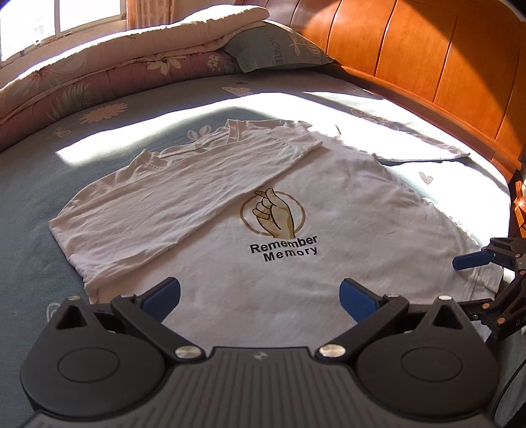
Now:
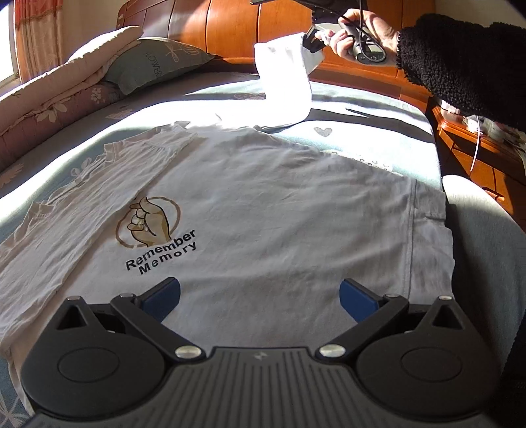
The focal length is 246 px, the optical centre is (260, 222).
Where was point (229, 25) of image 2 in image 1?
[353, 36]
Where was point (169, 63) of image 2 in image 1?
[291, 54]
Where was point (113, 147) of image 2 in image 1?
[236, 125]
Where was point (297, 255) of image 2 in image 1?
[391, 285]
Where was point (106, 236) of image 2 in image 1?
[230, 213]
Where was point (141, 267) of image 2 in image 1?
[266, 254]
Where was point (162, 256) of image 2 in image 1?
[287, 251]
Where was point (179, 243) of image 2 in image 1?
[302, 243]
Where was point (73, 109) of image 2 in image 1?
[187, 68]
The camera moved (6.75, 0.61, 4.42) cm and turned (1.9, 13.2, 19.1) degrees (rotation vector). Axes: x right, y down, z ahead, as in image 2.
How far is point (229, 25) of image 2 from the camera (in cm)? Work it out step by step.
In image 1: (353, 36)
Lens distortion: too large to triangulate
Estimated depth ≈ 75.1 cm
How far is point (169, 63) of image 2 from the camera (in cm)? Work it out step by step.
In image 1: (291, 54)
Lens distortion: too large to triangulate
Estimated depth ≈ 72.8 cm
